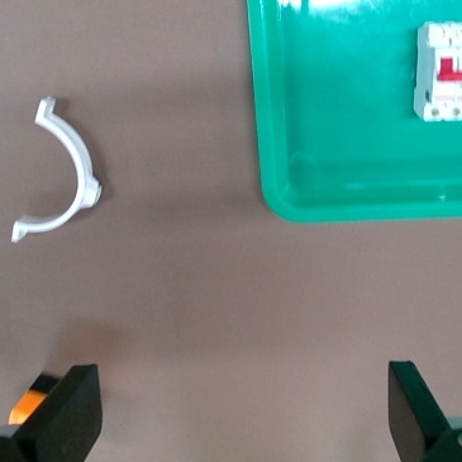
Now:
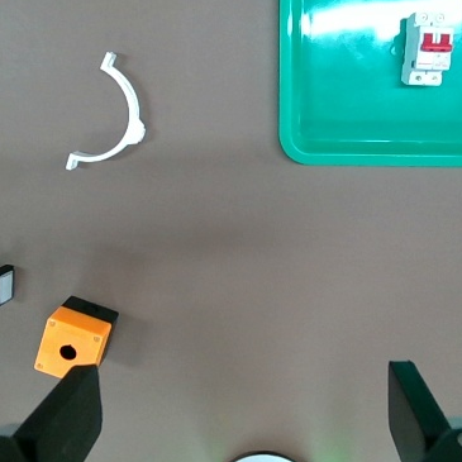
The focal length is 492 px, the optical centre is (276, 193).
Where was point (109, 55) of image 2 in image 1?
[44, 103]
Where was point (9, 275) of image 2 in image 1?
out of view
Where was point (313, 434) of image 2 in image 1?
out of view
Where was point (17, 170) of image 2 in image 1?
out of view
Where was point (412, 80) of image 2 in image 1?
[427, 115]
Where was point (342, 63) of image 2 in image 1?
[336, 93]
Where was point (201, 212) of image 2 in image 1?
[178, 277]
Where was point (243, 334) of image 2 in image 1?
[241, 407]
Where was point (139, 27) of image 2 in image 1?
[78, 64]
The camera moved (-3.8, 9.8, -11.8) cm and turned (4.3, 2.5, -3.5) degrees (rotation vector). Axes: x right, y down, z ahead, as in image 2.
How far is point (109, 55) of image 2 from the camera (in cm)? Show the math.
Same point in image 1: (44, 103)
Lens distortion: small
With the camera's turn undone = (44, 103) rotated by (-4.3, -2.5, 3.5) degrees = (25, 124)
Disparity in x = 25 - 109 = -84 px
Pixels from centre = 25 - 276 = -251 px
Depth = (focal length × move right - pixels from centre × move ahead) / disparity = (492 × (-3.8) - (-251) × (-11.8)) / (-84) = (-1869.6 - 2961.8) / (-84) = -4831.4 / (-84) = 57.5 cm
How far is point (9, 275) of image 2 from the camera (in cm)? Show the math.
Same point in image 1: out of view, so can't triangulate
Estimated depth ≈ 64.6 cm
